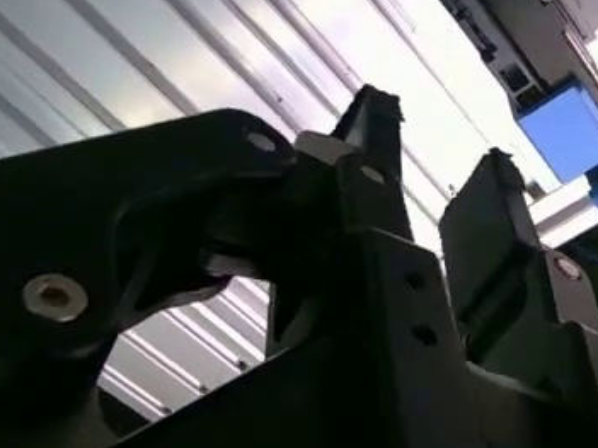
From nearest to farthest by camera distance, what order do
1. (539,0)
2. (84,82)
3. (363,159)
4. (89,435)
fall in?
(89,435) < (363,159) < (539,0) < (84,82)

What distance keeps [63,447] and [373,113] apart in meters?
0.084

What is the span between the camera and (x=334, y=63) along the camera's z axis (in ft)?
1.146

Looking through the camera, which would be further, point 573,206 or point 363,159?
point 573,206

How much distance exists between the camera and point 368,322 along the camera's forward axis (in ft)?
0.259

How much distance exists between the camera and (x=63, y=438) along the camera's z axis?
0.229 feet

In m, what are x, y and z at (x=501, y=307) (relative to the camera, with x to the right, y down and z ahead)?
(0.037, 0.015, 0.122)

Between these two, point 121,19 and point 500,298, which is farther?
point 121,19

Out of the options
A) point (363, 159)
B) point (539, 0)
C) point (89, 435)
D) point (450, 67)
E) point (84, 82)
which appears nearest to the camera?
point (89, 435)

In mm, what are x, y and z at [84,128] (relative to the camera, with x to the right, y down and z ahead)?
(-118, -54, 392)

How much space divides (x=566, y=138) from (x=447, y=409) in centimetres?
13.4

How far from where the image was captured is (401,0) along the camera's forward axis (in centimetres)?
32.5

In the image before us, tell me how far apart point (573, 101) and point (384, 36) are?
175 millimetres

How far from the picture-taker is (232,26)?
1.130ft

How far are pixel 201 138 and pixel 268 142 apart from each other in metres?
0.012

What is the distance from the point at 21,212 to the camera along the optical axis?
3.11 inches

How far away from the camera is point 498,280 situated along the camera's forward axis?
4.98 inches

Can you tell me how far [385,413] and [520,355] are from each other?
0.048 metres

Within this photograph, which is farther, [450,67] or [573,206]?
[573,206]

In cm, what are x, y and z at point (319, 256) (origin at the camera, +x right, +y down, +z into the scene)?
(0.3, 0.5, 10.0)

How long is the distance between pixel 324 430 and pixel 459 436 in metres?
0.015

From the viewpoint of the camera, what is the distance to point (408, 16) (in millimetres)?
328

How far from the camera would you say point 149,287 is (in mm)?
101
